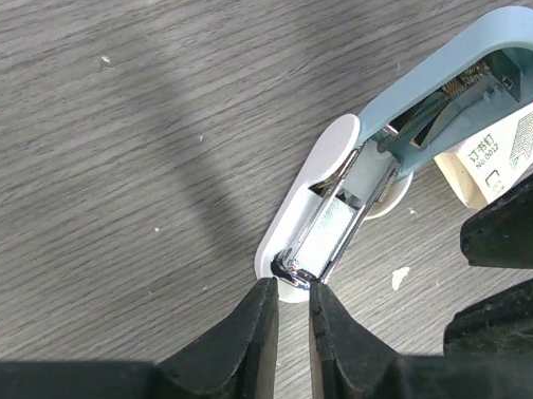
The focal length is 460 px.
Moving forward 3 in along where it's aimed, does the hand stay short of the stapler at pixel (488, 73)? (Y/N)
N
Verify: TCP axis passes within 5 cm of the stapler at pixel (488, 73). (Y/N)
N
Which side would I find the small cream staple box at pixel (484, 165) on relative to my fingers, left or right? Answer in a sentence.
To reach the small cream staple box at pixel (484, 165), the hand has to go right.
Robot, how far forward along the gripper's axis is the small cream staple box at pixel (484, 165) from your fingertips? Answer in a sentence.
Ignoring sideways offset, the small cream staple box at pixel (484, 165) is ahead of the fingertips along the approach axis by 50 mm.
